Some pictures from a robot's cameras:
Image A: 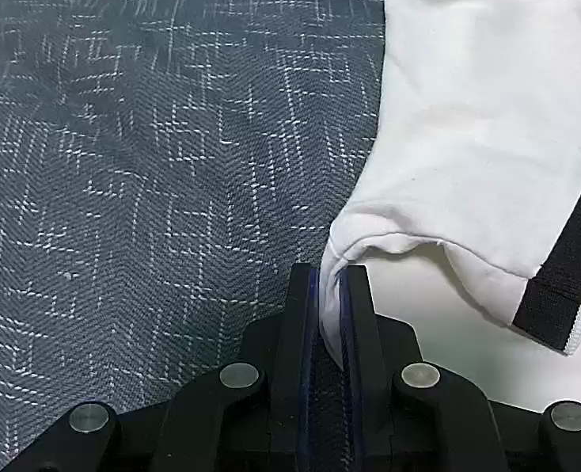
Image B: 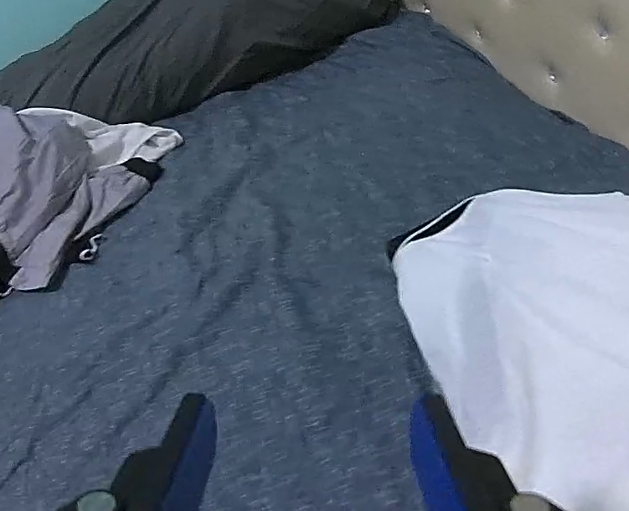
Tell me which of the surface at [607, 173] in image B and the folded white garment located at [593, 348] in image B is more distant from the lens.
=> surface at [607, 173] in image B
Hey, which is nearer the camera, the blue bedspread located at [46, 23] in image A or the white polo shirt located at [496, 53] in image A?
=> white polo shirt
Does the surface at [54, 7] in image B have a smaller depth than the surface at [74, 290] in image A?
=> no
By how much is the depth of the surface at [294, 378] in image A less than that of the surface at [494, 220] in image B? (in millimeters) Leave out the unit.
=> 346
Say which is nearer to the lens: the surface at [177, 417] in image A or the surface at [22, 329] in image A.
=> surface at [177, 417] in image A
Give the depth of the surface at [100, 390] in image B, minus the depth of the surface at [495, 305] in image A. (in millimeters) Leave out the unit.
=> 377
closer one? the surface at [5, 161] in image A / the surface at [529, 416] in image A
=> surface at [529, 416] in image A
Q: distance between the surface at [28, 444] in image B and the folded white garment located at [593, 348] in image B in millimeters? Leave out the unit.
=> 544
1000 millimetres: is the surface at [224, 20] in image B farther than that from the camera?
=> no
